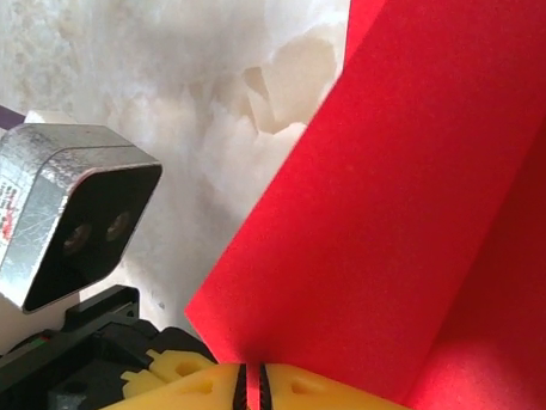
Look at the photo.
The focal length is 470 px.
1. Next, the distance between pixel (92, 210) and the paper at (442, 179). Use centimeters. Round it.
Roughly 8 centimeters in a straight line.
2. Estimate the distance between the camera and pixel (238, 398). Use centimeters. Round it.
Approximately 8 centimeters.
3. From the camera's point of view, is the paper at (442, 179) or pixel (92, 210) farther away?
I think pixel (92, 210).
4. Find the real distance, not the image one, between pixel (85, 261) and pixel (311, 317). Use centimeters. Round it.
Around 7 centimeters, point to point.
5. How far from the camera would you say pixel (311, 317) is? Use centimeters. Round it.
I'd say 9 centimeters.
6. what depth is pixel (273, 225) at
Use centimeters. Round it.
Approximately 9 centimeters.
